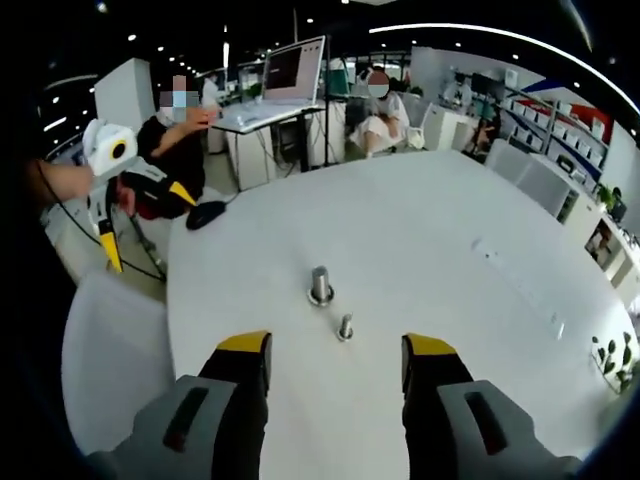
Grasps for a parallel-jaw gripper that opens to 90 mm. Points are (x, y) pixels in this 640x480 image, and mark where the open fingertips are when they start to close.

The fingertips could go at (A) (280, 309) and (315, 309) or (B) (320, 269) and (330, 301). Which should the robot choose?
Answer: B

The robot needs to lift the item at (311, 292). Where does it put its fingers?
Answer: [[302, 275], [339, 297]]

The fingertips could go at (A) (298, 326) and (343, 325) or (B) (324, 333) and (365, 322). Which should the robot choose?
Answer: B

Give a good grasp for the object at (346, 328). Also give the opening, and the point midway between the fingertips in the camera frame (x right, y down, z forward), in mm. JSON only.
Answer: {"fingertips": [[343, 312], [351, 344]], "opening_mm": 45, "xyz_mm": [24, 103, 247]}

